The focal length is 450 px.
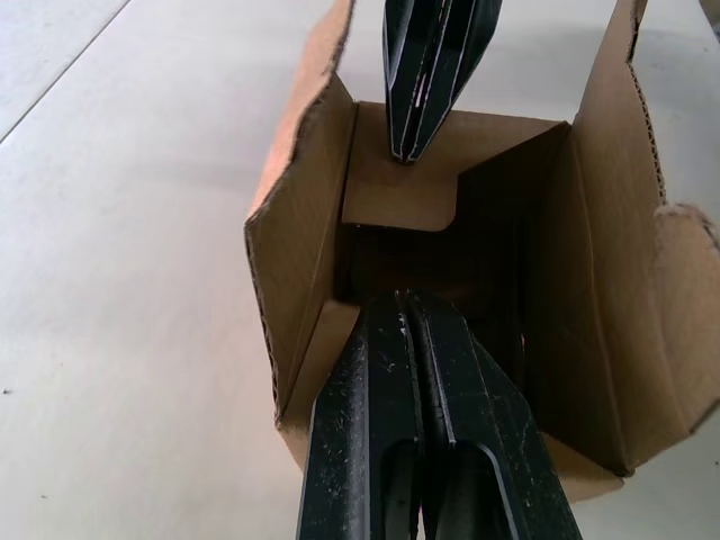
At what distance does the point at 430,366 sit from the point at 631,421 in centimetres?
3.7

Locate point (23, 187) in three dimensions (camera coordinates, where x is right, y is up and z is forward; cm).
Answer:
(-14.9, 3.6, 19.4)

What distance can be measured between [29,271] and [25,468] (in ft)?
0.25

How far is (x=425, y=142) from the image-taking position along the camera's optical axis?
0.12 m

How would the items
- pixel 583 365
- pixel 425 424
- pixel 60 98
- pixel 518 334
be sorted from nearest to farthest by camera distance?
pixel 425 424 → pixel 583 365 → pixel 518 334 → pixel 60 98

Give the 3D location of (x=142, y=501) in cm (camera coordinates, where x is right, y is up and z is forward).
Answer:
(-6.1, -6.5, 12.2)

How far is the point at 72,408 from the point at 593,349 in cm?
14.6

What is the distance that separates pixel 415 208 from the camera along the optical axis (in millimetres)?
121

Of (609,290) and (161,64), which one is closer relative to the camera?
(609,290)

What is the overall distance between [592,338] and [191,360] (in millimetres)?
121

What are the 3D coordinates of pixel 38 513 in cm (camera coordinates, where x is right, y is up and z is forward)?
(-8.7, -6.7, 11.9)

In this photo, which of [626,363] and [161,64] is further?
[161,64]

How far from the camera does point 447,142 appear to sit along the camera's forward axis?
0.412ft

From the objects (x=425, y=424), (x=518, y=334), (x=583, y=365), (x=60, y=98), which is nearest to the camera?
(x=425, y=424)

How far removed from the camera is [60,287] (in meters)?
0.16

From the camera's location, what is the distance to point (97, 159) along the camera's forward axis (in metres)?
0.20

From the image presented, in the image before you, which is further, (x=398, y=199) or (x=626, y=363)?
(x=398, y=199)

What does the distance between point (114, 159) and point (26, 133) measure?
51 mm

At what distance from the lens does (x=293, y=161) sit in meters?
0.07

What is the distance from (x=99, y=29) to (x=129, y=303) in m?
0.20

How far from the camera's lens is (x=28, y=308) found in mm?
159

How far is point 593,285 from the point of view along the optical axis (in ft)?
0.29

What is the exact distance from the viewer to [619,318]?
0.08 meters
